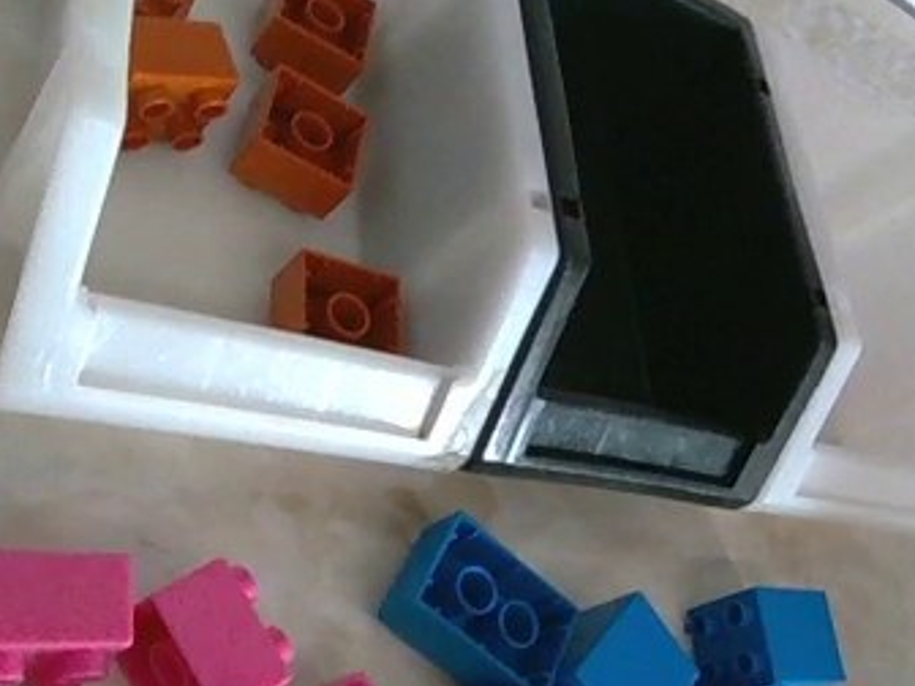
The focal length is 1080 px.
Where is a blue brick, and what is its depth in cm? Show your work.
Position in the image: (761, 635)
Opposite edges: (753, 588), (772, 684)
Apparent size = sqrt((772 - 753)^2 + (684 - 588)^2) = 98 px
Real size: about 3.1 cm
Distance = focal length * real size / apparent size = 1080 * 3.1 / 98 = 34.2 cm
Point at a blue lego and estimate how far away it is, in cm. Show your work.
Position in the image: (469, 608)
Opposite edges: (408, 556), (553, 671)
Apparent size = sqrt((553 - 408)^2 + (671 - 556)^2) = 185 px
Real size: about 5.1 cm
Distance = focal length * real size / apparent size = 1080 * 5.1 / 185 = 29.8 cm
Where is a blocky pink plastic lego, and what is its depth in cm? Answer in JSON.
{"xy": [14, 616], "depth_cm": 20.4}
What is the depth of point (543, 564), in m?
0.338
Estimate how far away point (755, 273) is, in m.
0.374
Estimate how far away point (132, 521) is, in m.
0.259
